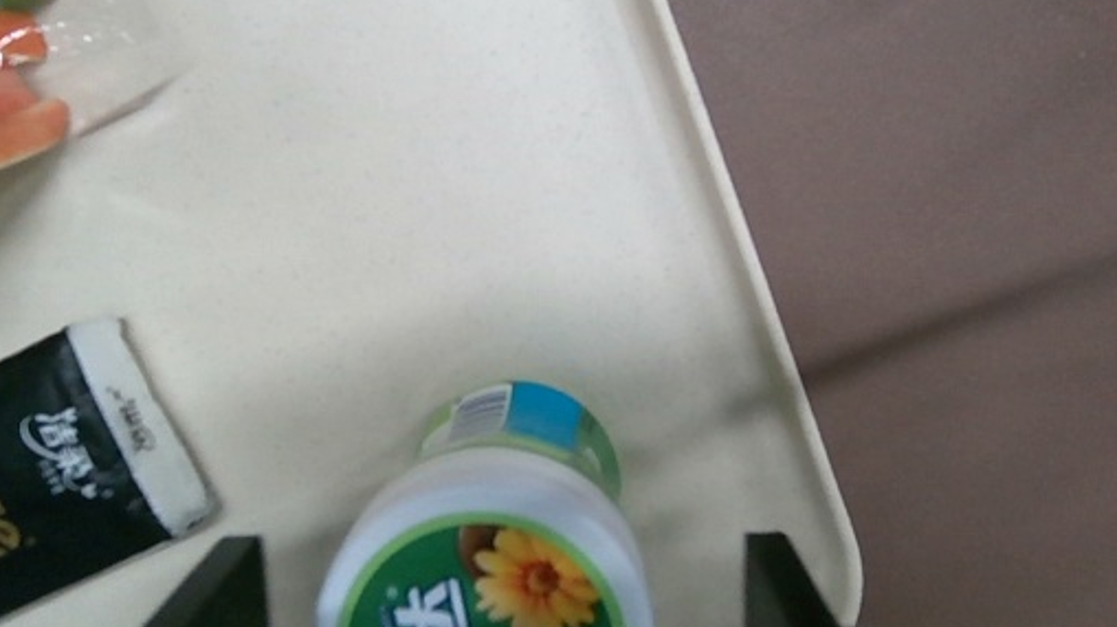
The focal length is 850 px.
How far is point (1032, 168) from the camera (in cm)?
20.8
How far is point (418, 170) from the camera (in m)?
0.208
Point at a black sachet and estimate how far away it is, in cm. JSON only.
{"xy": [5, 487], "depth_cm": 18.5}
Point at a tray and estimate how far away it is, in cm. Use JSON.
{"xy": [405, 124], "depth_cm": 20.7}
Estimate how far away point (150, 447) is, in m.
0.197
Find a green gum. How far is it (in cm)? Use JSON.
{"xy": [484, 619], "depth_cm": 13.7}
